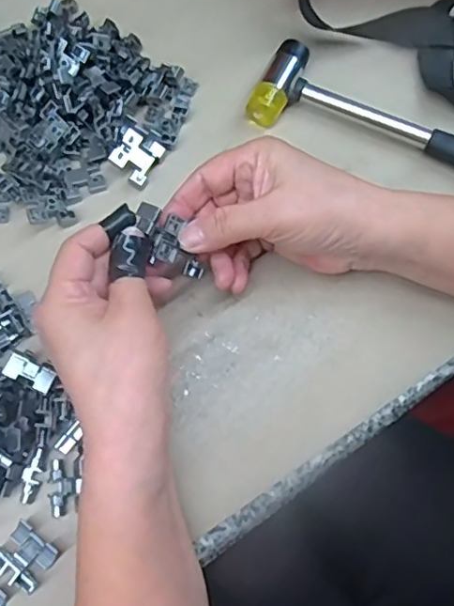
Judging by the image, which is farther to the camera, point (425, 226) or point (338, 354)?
point (338, 354)

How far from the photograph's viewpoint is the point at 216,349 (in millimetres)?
347

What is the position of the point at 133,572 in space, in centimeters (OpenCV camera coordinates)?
(-4.2, 12.1, 25.4)

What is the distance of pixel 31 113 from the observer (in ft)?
1.263

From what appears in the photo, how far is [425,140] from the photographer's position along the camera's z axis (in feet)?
1.281

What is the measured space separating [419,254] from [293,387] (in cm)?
10.3

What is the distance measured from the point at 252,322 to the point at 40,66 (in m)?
0.228

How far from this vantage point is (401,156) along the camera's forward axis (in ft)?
1.310

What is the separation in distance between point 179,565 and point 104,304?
0.434ft

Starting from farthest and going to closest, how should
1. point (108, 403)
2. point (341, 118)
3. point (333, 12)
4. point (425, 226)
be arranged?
point (333, 12), point (341, 118), point (425, 226), point (108, 403)

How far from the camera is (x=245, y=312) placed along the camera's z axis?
1.163 feet

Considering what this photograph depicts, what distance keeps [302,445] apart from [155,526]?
102 millimetres

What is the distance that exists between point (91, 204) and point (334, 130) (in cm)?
17.5

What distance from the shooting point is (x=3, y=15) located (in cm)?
42.3

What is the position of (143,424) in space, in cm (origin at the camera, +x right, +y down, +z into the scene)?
(-3.9, 5.6, 26.3)

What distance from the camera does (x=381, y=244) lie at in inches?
12.29

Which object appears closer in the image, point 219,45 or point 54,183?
point 54,183

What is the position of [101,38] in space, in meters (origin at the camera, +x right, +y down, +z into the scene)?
(-0.087, -0.184, 0.387)

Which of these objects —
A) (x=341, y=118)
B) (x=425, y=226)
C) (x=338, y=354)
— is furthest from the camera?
(x=341, y=118)

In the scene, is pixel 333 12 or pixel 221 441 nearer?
pixel 221 441

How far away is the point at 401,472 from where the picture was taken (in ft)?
1.670

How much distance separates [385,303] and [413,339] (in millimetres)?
27

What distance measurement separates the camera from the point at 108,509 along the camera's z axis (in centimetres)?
25.4
